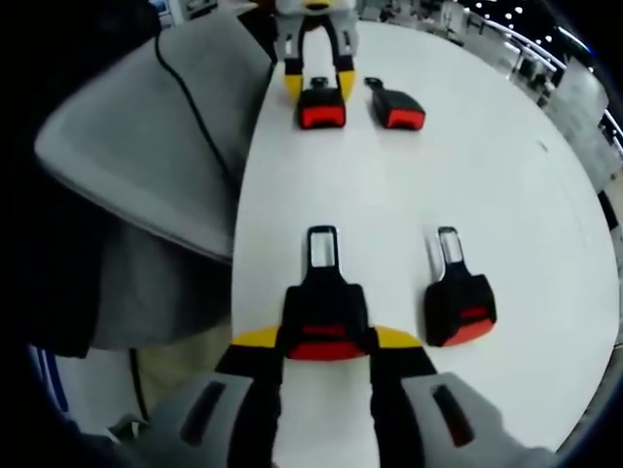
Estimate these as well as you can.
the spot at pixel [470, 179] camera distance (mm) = 173
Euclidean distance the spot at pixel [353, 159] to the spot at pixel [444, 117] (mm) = 183
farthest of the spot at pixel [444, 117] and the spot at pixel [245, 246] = spot at pixel [444, 117]
